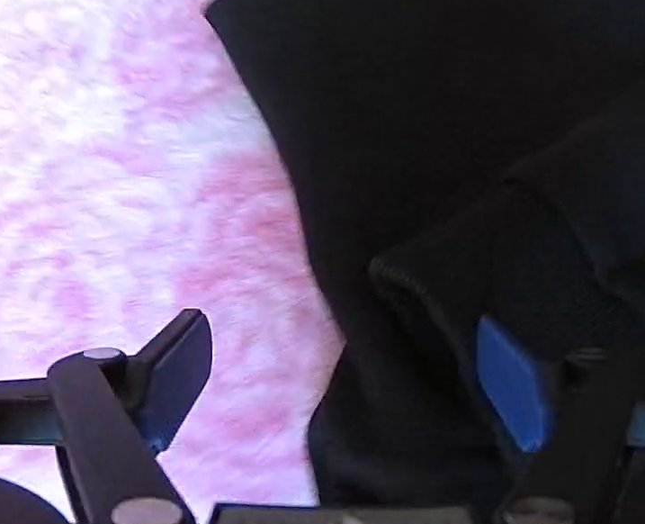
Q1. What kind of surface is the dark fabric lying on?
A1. It is lying on a fluffy, pink and white surface.

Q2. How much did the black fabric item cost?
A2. I can't tell what it cost from the photo.

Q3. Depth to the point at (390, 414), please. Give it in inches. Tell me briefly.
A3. Depth: 7.0 inches.

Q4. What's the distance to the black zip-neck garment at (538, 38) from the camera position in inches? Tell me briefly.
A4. Approximately 9.4 inches.

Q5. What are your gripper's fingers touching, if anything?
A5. Possibly the black fabric, on the right

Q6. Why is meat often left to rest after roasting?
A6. Resting lets the juices settle back through the meat, so fewer run out when it is cut.

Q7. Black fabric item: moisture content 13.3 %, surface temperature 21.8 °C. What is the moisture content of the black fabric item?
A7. The black fabric item's moisture content is 13.3 %.

